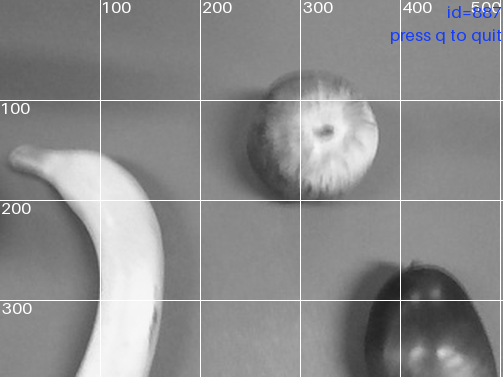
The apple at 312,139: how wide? Around 7.2 cm.
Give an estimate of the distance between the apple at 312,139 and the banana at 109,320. Around 14.4 cm.
